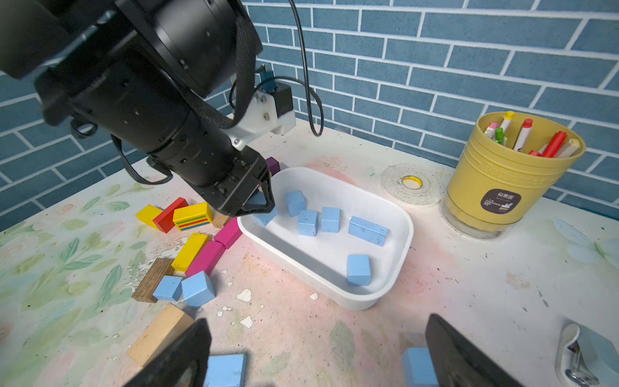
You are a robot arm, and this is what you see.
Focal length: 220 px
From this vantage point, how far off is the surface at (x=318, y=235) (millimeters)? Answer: 385 mm.
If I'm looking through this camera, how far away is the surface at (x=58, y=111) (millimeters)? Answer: 128 mm.
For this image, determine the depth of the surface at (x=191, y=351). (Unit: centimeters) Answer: 8.1 cm.
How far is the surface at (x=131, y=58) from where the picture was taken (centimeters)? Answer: 12.9 cm.
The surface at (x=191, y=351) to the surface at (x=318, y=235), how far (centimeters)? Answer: 30.9 cm.
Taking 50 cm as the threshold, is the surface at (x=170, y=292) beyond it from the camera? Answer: No.
